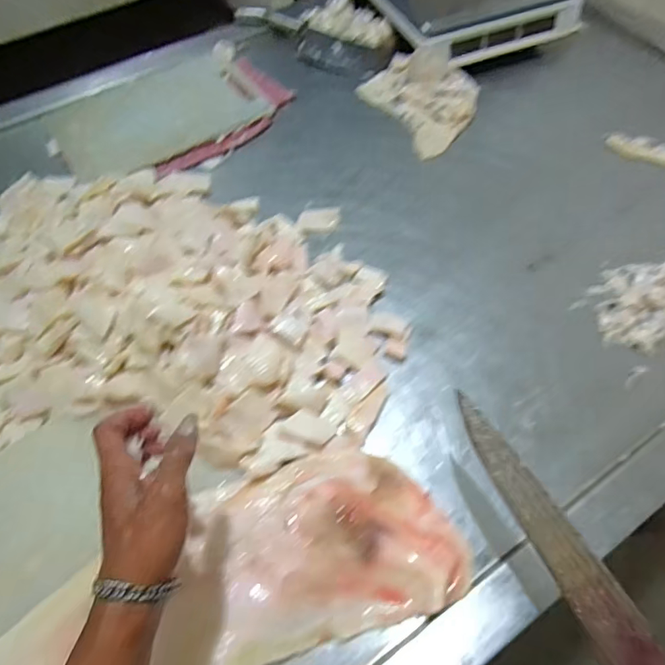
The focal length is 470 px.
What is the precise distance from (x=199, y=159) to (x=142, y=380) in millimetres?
398

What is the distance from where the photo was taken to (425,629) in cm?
43.0

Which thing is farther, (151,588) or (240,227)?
(240,227)

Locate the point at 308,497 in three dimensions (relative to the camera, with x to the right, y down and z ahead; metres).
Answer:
(-0.024, 0.166, 0.471)

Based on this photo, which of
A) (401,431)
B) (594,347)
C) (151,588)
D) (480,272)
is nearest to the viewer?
(151,588)

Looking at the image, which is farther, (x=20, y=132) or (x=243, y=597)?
(x=20, y=132)

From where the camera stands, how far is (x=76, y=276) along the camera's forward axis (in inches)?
21.33

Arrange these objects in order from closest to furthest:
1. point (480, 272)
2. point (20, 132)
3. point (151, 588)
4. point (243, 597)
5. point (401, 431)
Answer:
point (151, 588) < point (243, 597) < point (401, 431) < point (480, 272) < point (20, 132)

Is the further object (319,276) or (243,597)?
(319,276)

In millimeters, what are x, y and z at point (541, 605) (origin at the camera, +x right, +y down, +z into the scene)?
(195, 254, 437)

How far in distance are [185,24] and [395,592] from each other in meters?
2.138

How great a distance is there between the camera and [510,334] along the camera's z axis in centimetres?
59.9

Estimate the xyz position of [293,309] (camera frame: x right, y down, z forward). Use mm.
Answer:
(-49, -28, 580)

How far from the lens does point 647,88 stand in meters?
0.884

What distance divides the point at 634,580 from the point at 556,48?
1.239 metres

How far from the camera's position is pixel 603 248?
65.9cm

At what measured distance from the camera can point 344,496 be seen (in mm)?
476

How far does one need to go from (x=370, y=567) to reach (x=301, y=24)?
3.079ft

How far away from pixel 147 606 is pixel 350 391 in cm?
31.0

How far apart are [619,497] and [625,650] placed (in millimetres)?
166

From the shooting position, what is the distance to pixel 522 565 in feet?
1.492

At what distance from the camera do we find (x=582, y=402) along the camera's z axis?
1.811 ft

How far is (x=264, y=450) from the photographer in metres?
0.493
